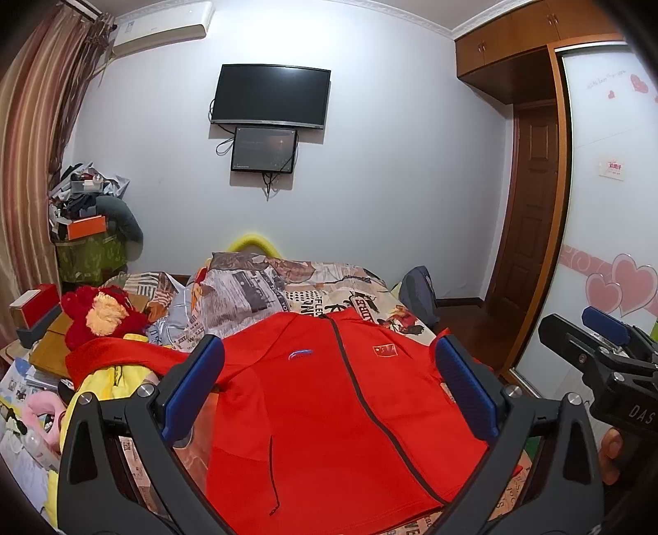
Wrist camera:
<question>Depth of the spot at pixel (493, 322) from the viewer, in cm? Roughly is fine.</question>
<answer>About 188 cm.</answer>
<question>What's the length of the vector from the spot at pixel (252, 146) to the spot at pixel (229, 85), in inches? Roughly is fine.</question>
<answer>That's roughly 19 in.</answer>
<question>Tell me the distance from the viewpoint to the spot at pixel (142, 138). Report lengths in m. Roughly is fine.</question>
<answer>Close to 1.24 m.</answer>
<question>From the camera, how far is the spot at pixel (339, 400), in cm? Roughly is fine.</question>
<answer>Looks like 42 cm.</answer>
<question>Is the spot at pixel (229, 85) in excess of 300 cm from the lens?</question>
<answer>No.</answer>
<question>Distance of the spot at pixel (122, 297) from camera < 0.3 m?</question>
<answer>No.</answer>
